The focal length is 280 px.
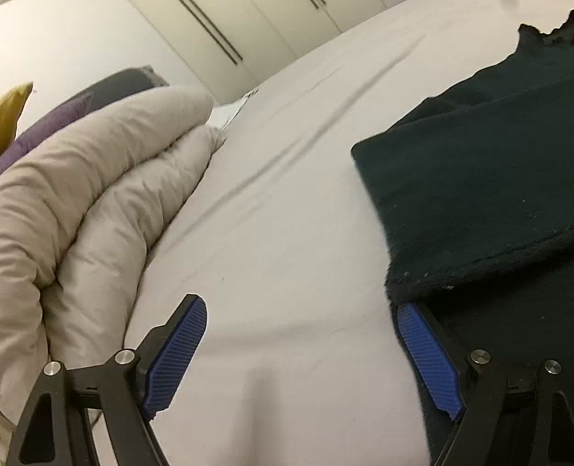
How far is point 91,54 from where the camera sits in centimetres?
114.4

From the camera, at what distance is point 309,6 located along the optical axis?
1.616 metres

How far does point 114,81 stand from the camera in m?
1.033

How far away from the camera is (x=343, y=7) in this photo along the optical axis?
1.571 meters

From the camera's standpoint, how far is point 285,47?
6.412 feet

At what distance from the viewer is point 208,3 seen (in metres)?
1.666

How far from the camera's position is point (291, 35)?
1.851 meters

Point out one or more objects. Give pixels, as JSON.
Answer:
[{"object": "folded beige duvet", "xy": [79, 211]}, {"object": "dark green knit sweater", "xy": [539, 184]}, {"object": "white bed", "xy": [286, 225]}]
